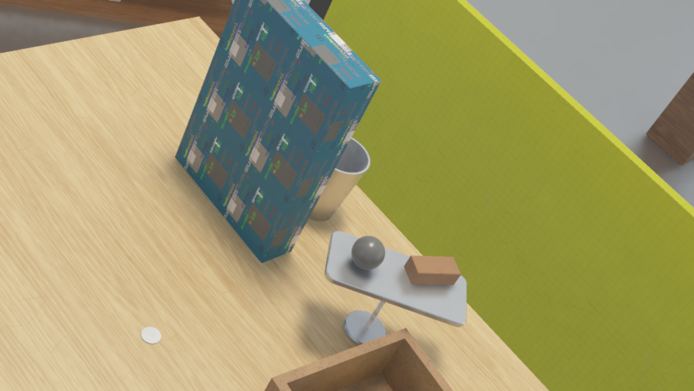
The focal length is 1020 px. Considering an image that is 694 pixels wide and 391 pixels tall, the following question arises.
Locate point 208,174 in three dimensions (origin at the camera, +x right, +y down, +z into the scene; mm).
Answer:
(-180, -27, 1320)

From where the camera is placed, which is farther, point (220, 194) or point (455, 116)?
point (455, 116)

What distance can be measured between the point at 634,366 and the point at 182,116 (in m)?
0.820

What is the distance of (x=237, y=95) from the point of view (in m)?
1.238

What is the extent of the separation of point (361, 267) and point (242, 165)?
210 mm

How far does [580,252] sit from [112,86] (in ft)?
2.561

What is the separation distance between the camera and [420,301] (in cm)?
119.1

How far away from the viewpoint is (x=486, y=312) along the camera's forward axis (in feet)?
5.963

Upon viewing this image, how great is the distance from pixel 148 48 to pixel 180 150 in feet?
0.764

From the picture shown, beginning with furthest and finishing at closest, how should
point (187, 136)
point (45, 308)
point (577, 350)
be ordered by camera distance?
point (577, 350) → point (187, 136) → point (45, 308)

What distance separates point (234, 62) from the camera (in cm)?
122.7

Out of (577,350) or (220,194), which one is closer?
(220,194)

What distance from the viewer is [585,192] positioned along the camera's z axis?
160.8 cm

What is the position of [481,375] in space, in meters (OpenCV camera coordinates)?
(0.172, 0.230, 1.302)

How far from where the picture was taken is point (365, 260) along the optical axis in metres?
1.167

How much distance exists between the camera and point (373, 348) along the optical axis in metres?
1.158

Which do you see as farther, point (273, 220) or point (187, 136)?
point (187, 136)

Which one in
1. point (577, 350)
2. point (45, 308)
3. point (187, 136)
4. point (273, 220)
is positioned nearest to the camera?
point (45, 308)

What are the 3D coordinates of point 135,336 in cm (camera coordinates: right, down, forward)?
(-23.7, 15.7, 113.6)

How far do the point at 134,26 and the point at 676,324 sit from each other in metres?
1.746

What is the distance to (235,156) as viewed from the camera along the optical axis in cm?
127.0

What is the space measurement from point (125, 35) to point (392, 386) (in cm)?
66.8

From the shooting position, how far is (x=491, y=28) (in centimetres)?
165.8
